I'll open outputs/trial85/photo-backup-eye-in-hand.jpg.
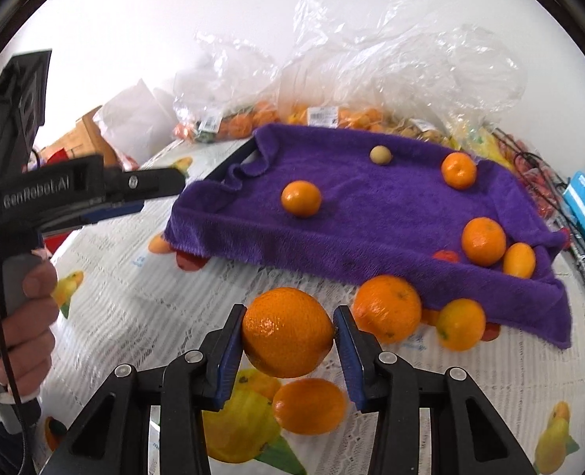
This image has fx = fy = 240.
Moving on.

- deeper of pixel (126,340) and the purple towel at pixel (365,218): the purple towel at pixel (365,218)
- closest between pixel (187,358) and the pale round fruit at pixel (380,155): pixel (187,358)
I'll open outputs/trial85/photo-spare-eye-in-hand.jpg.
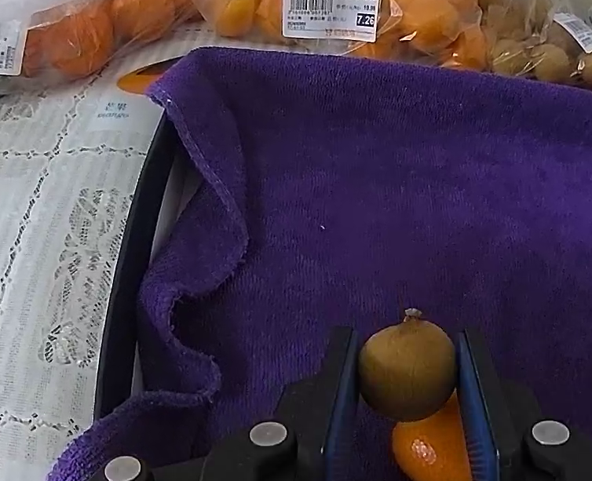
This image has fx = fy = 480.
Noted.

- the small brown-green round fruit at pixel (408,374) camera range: 10 centimeters
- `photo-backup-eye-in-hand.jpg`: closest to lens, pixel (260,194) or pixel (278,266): pixel (278,266)
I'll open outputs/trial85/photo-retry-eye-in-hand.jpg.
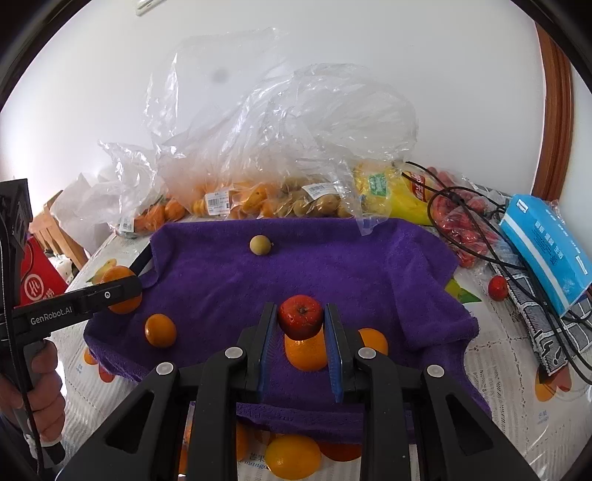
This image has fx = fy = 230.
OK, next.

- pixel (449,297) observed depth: 15 centimeters
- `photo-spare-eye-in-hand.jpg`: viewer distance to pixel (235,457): 7 centimeters
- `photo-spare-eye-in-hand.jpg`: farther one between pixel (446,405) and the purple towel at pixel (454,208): the purple towel at pixel (454,208)
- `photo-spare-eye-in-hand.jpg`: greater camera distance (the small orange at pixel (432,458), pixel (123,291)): pixel (123,291)
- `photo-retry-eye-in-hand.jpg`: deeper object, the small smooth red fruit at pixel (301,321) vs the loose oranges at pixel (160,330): the loose oranges
